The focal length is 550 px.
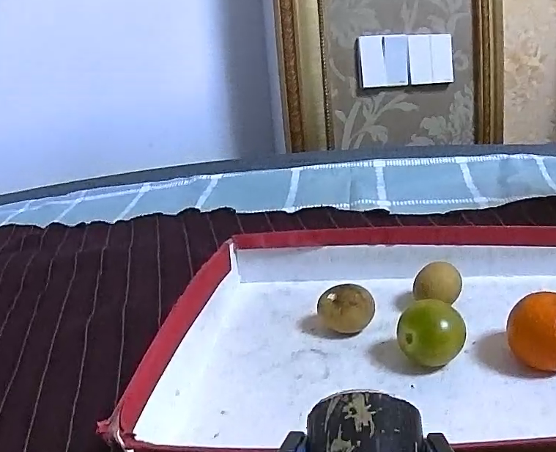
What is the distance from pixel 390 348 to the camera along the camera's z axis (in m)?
0.280

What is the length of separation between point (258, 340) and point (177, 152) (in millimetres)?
721

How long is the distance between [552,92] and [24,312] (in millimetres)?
1051

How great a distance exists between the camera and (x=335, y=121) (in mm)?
914

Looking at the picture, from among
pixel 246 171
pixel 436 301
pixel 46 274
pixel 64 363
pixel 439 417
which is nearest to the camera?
pixel 439 417

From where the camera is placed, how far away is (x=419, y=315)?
25.5 cm

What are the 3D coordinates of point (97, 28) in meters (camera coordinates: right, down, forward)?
(-0.321, -0.347, 0.880)

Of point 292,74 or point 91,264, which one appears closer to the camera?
point 91,264

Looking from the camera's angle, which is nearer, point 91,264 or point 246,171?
point 91,264

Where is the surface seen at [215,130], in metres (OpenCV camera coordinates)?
(-0.113, -0.172, 0.973)

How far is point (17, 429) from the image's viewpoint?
0.839 ft

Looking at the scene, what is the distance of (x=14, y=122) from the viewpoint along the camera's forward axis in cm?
90.2

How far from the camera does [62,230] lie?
0.535 metres

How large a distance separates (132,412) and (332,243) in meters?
0.180

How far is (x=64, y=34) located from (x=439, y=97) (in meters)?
0.669

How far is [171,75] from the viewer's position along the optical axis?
92.9 centimetres

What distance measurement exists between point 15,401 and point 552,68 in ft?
3.623

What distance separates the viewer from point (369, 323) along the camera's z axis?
1.002 ft

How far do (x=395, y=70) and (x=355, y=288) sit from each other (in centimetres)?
69.1

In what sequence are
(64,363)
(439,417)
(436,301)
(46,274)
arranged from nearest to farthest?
(439,417), (436,301), (64,363), (46,274)

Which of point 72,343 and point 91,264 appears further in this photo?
point 91,264

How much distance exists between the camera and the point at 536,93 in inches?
40.08

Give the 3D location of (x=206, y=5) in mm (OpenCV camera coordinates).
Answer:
(-134, -384, 899)
